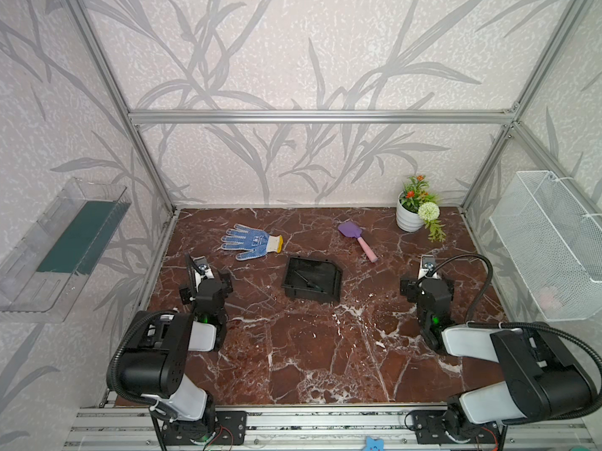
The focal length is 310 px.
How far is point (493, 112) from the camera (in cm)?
96.5
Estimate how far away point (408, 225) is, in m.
1.120
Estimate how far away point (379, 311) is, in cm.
95.4
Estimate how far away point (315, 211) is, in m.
1.227
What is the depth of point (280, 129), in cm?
102.3
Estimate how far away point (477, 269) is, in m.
1.059
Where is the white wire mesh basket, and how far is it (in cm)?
(574, 269), 63.6 cm
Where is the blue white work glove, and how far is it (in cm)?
(253, 243), 111.7 cm
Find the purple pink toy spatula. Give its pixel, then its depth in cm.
(348, 228), 116.9 cm
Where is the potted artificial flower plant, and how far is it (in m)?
(419, 208), 1.037 m
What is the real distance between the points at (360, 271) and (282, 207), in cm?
40.8
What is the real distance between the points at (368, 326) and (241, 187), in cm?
69.1
